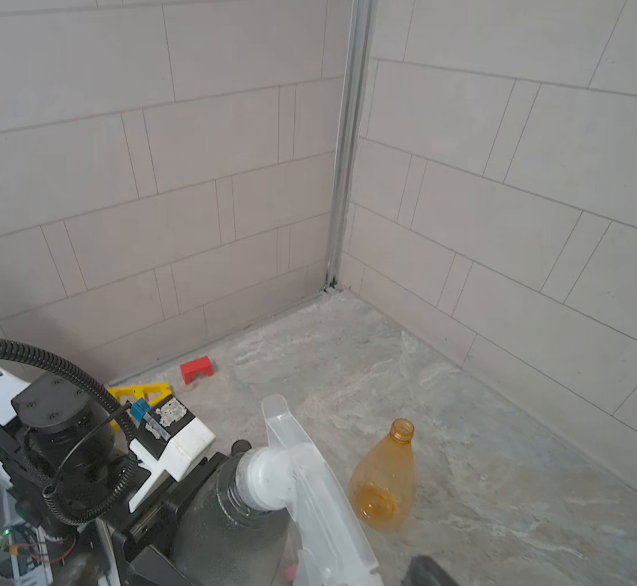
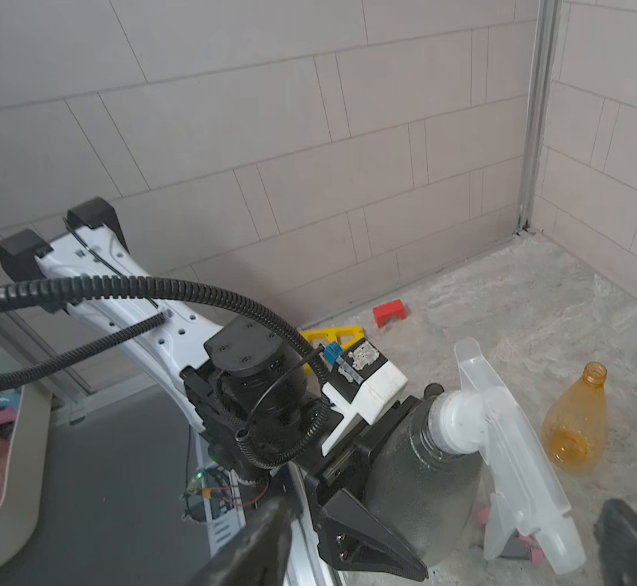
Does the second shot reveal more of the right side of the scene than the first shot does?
No.

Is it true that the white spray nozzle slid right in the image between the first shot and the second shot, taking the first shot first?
Yes.

